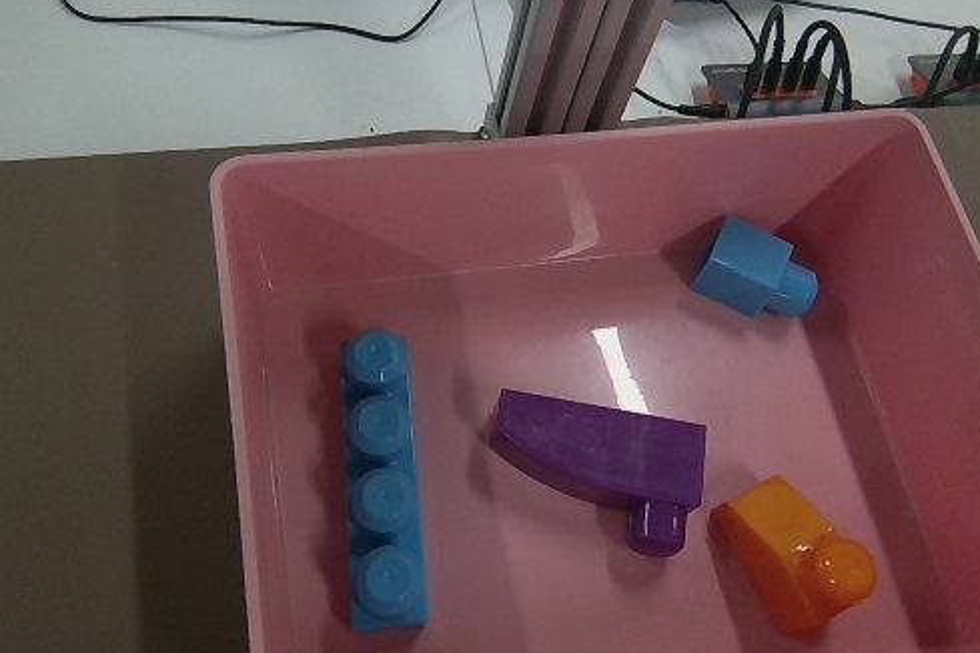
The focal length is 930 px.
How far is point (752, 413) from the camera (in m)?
0.471
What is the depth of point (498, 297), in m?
0.476
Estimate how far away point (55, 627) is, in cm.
37.8
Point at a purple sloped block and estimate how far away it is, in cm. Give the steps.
Position in the image: (614, 457)
Endpoints: (505, 458), (700, 493)
Size in pixels = √((700 − 505)² + (493 − 458)²) = 198 px
Real size ≈ 8.9 cm
Depth = focal length × real size / size in pixels = 930 × 8.9 / 198 = 41.8 cm
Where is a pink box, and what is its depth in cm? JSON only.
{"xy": [534, 265], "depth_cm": 48.7}
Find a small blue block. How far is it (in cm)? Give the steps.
Position in the image: (381, 481)
Endpoints: (376, 331), (390, 625)
Size in pixels = √((390 − 376)² + (625 − 331)²) = 294 px
Real size ≈ 12.4 cm
Depth = focal length × real size / size in pixels = 930 × 12.4 / 294 = 39.2 cm
